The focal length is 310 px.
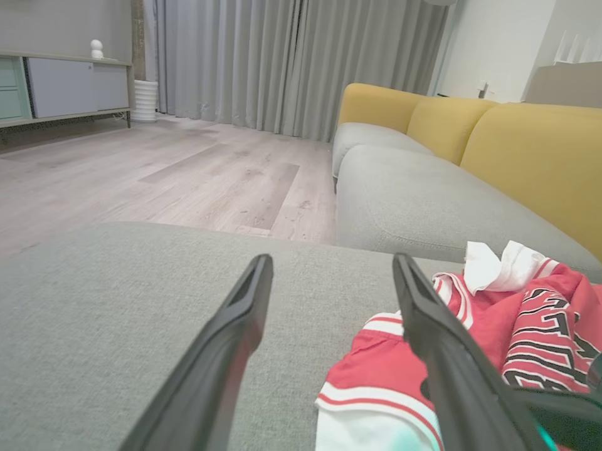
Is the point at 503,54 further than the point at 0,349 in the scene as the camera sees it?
Yes

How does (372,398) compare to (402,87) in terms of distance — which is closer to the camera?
(372,398)

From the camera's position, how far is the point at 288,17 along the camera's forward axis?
3180 millimetres

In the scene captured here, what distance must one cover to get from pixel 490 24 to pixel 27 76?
286.5 centimetres

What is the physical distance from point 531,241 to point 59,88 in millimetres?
2449

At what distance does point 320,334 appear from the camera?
25.1 cm

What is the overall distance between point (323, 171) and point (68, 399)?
2186 mm

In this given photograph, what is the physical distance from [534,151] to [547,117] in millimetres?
130

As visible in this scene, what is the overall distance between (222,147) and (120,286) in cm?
237.2

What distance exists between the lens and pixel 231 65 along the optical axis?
339.7 centimetres

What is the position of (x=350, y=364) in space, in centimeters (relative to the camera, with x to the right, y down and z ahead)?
(3.6, 10.1, 21.6)

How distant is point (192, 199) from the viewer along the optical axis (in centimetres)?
147.2

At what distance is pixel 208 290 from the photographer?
29.5cm

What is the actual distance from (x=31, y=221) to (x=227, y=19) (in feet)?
9.79

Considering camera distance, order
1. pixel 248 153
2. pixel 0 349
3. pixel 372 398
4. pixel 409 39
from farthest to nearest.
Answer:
pixel 409 39, pixel 248 153, pixel 0 349, pixel 372 398

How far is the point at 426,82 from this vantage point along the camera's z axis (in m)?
3.28

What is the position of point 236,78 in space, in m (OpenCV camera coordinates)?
(-0.684, -1.585, 3.443)

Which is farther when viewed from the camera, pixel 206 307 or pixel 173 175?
pixel 173 175

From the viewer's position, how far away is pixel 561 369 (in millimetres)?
198

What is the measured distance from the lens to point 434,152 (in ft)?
6.09

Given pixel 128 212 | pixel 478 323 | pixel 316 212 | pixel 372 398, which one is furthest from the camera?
pixel 316 212

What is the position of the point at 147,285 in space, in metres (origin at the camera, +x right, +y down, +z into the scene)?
(-0.143, 0.056, 0.297)

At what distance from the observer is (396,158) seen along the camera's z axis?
3.869 feet
